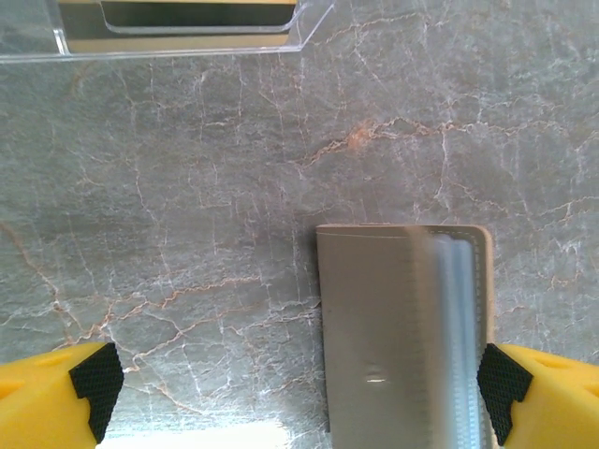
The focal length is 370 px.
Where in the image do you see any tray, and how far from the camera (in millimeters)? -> (178, 42), 147mm
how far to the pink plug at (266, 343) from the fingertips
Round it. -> no pink plug in this image
